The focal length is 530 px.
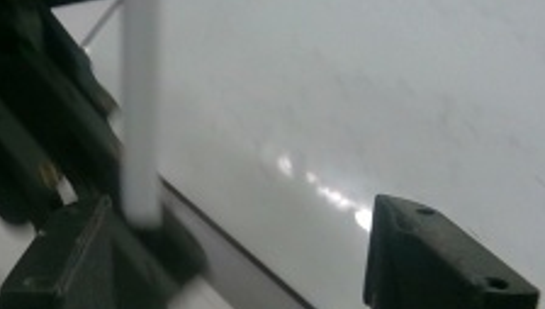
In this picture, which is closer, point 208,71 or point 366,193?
point 366,193

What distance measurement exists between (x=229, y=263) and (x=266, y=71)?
105mm

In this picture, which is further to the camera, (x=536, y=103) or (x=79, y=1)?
(x=79, y=1)

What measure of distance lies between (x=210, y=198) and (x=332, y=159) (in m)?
0.063

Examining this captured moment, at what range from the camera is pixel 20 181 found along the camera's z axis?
0.154m

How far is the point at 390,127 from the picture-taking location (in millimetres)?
251

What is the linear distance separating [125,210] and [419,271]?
4.21 inches

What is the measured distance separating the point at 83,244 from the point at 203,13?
0.872 ft

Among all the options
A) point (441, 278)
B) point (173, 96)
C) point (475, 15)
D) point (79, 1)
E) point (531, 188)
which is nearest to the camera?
point (441, 278)

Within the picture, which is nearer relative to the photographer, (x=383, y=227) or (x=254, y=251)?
(x=383, y=227)

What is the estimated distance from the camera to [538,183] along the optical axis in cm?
22.0

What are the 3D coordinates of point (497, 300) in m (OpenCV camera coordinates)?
(0.029, 0.019, 0.072)

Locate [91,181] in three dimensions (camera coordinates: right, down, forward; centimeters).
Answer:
(-6.1, 0.9, 17.1)

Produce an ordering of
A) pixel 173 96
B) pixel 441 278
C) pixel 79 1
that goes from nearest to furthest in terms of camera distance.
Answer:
1. pixel 441 278
2. pixel 173 96
3. pixel 79 1

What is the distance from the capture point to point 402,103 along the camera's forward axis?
0.834ft

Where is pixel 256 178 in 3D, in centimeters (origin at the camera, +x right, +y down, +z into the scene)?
(-0.9, 1.2, 26.3)

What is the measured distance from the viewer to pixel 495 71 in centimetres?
24.7

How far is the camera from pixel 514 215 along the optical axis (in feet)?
0.713

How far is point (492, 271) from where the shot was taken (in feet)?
0.254

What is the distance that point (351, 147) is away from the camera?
253 mm

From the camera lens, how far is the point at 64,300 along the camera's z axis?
65 mm

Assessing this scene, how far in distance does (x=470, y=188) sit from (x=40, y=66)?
17.3 cm

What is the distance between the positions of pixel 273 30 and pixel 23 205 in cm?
18.3
